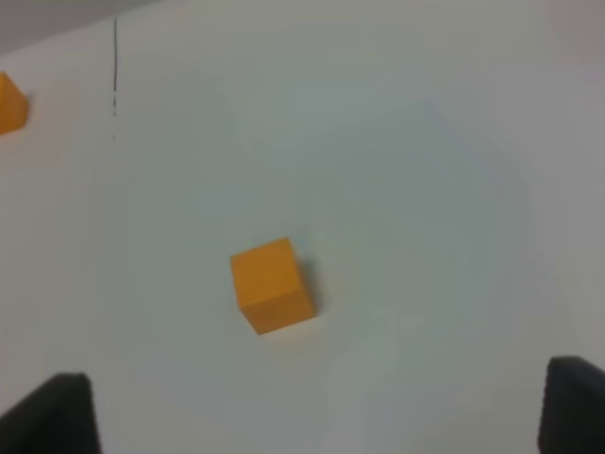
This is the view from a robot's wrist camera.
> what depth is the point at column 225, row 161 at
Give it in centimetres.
51.9 centimetres
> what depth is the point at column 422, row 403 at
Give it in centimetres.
36.1 centimetres
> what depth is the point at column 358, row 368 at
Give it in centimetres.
38.3 centimetres
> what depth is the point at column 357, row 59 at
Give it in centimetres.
56.9 centimetres
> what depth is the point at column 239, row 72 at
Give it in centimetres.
59.0 centimetres
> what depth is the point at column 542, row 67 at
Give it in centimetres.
51.2 centimetres
